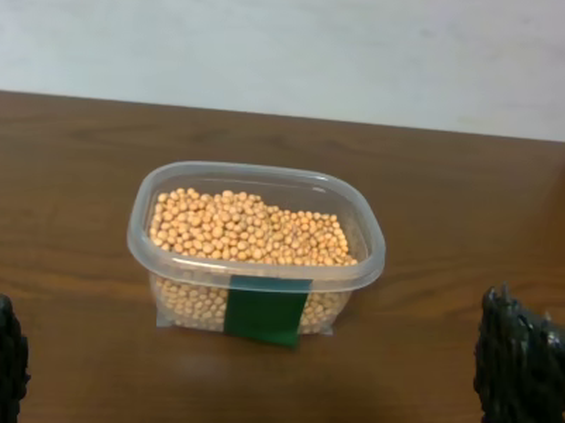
Does moving the gripper forward 6cm result in the fingertips passing the dark green label? Yes or no?
Answer:
no
To reach the beans, which vertical direction in the picture must the dark green label travel?
Answer:
up
To keep away from the dark green label, should the gripper head left or head right?
Answer:
left
